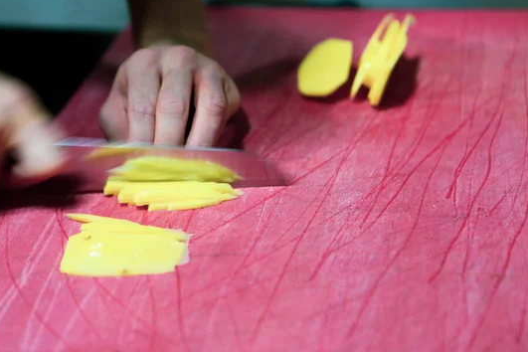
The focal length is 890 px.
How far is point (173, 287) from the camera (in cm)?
53.7
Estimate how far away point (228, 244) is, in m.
0.563
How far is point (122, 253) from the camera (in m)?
0.553
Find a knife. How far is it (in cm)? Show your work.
Location: (121, 151)
Opposite edges: (56, 143), (280, 171)
Span in pixels = sqrt((280 - 56)**2 + (171 - 143)**2) = 226 px
Actual span ~ 15.0 cm
Depth = focal length * actual span / span in pixels = 890 * 15.0 / 226 = 59.1 cm
